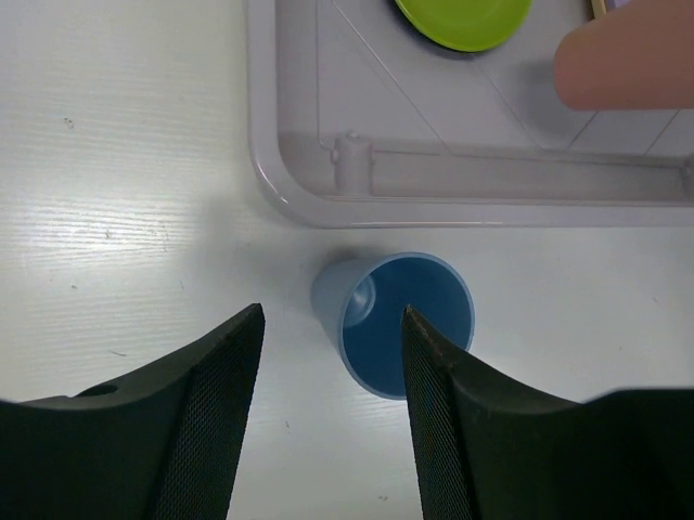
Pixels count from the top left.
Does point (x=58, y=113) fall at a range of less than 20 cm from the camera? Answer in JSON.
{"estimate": false}

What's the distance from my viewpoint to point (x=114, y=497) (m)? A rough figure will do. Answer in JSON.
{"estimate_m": 0.06}

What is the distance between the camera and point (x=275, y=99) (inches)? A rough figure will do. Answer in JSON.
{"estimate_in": 9}

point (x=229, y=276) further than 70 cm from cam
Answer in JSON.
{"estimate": false}

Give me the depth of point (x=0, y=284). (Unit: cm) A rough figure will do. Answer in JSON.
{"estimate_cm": 29}

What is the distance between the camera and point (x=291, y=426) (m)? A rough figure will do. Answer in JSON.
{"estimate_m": 0.36}

